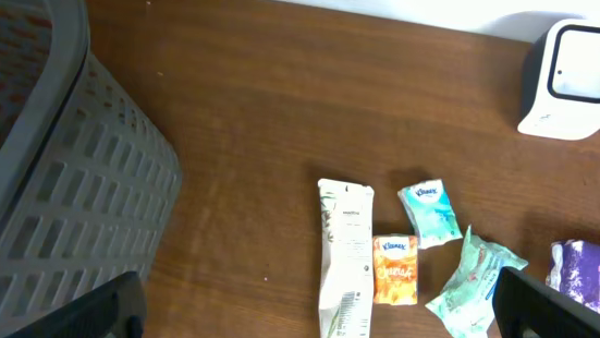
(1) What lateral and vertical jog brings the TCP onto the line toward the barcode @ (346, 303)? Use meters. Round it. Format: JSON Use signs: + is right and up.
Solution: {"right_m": 0.03, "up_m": -0.23}
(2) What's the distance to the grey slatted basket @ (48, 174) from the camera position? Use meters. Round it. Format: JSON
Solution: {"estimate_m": 0.21}
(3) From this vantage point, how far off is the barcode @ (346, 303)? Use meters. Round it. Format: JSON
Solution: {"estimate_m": 0.38}
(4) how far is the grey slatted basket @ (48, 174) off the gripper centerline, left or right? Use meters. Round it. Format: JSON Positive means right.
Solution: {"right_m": -0.17}
